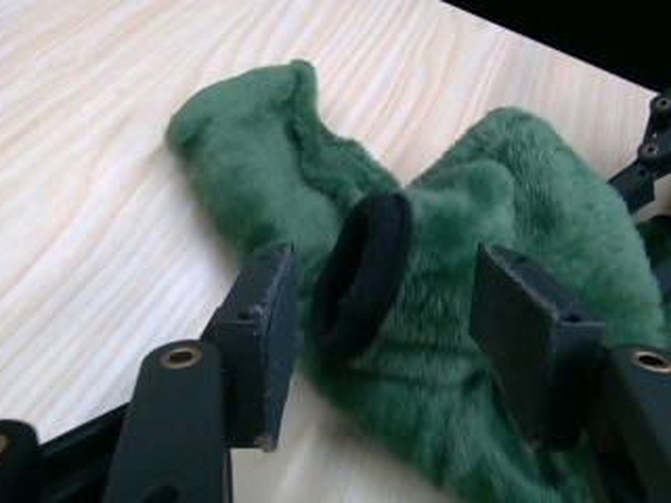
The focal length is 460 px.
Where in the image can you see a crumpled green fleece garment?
(533,210)

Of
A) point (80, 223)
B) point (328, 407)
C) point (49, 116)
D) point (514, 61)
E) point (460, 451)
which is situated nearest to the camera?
point (460, 451)

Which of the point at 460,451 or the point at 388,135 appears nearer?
the point at 460,451

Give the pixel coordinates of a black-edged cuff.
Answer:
(363, 275)

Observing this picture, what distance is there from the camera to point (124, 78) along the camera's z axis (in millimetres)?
233

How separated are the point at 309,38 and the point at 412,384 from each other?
225 millimetres

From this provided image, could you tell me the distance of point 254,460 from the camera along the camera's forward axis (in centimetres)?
14.8

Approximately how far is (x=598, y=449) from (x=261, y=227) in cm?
13.5

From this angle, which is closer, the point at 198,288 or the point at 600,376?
the point at 600,376

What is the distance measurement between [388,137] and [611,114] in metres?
0.162

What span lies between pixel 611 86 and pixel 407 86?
15.5 centimetres

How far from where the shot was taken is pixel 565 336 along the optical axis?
7.0cm

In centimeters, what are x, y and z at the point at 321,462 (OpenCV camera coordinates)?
(-0.4, 7.0, 15.1)

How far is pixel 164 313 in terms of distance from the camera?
0.558 ft

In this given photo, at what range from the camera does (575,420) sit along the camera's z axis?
0.072m

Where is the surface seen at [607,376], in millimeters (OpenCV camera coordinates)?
(40, 18, 66)

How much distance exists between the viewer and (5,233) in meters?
0.177

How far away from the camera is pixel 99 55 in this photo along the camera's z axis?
0.239 m

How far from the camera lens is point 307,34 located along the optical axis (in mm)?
279
